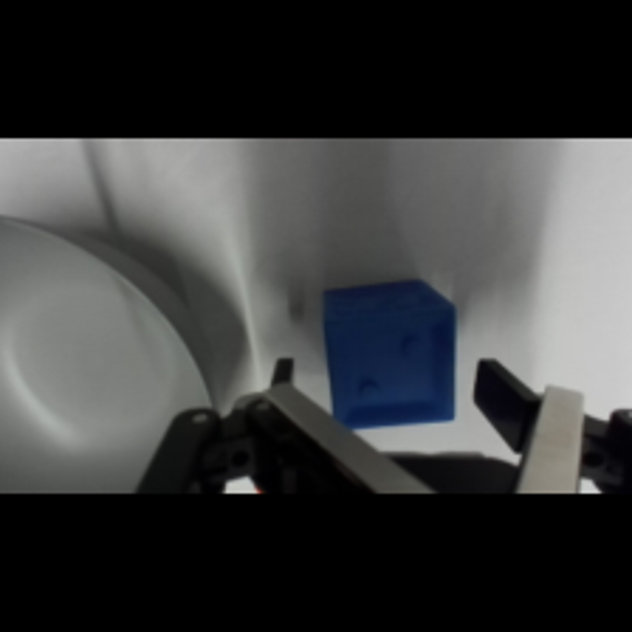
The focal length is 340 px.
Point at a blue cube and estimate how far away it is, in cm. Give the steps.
Pixel: (390, 351)
Edge pixels: (327, 360), (456, 349)
Size in the image = sqrt((456 - 327)**2 + (360 - 349)**2) = 129 px
True size ~ 5.3 cm
Depth = focal length * true size / size in the image = 340 * 5.3 / 129 = 14.0 cm
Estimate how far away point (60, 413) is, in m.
0.200
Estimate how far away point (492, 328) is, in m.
0.185
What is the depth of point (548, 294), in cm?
17.9
